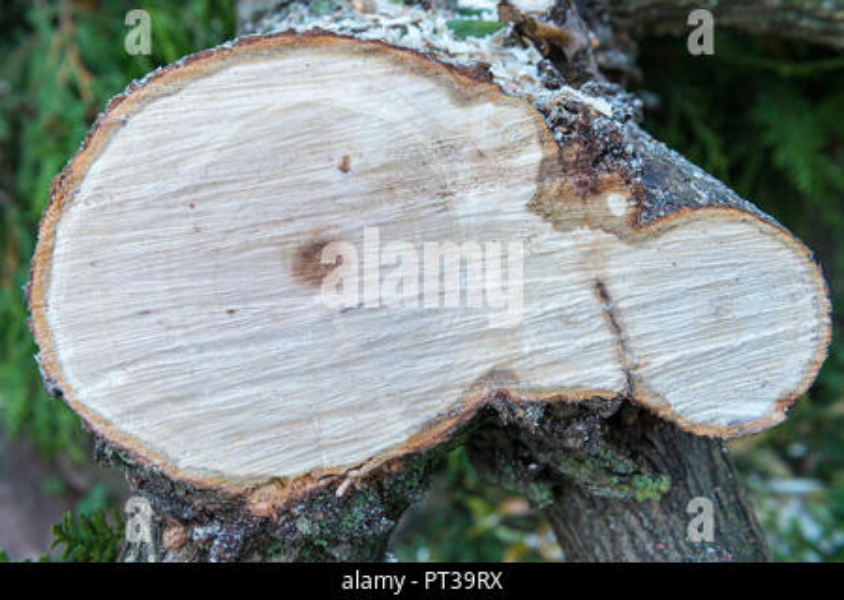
Okay, and how long is the cut log at pixel (346, 287)?
0.320m
Give me the range from the camera to the cut log at pixel (346, 287).
0.407m
